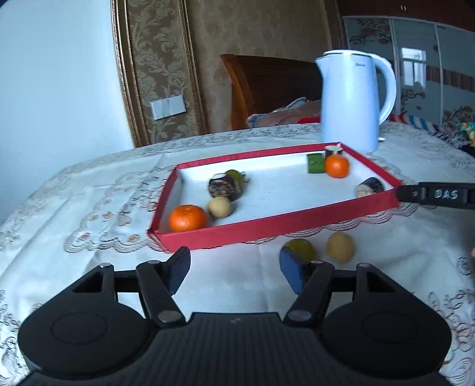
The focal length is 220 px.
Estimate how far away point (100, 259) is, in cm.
23.9
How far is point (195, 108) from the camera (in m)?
1.114
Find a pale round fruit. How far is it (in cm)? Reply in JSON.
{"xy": [340, 244], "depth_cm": 19.1}
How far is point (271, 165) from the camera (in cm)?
40.1
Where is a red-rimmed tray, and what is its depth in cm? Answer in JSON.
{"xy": [281, 186], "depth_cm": 34.0}
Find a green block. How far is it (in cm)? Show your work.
Position in the image: (315, 160)
Edges: (315, 153), (316, 173)
Apparent size = √((316 - 315)² + (173 - 153)²) = 20 px
Real size ≈ 3.3 cm
Distance from the camera = focal length · real size / apparent size = 220 · 3.3 / 20 = 36.3 cm
